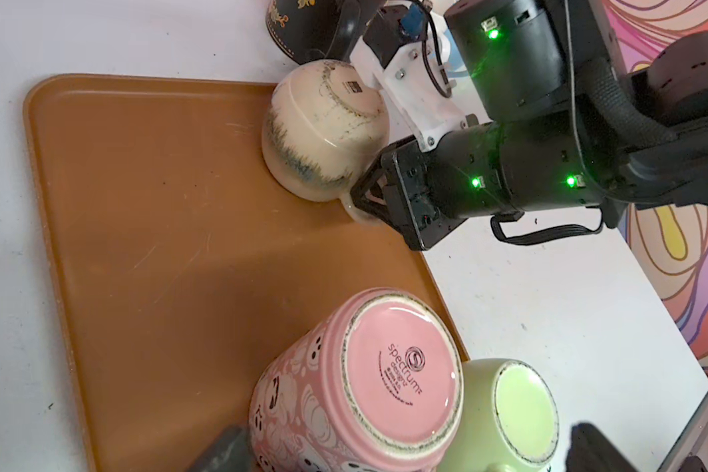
> If a spotlight sweeping sideways lit the pink mug located at 358,398 first and then the green mug located at 509,423, which way was it moving, left or right? Answer in JSON.
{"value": "right"}
> To carry the pink mug located at 358,398 over to the green mug located at 509,423, should the arm head toward the left side of the frame? Answer in JSON.
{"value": "no"}
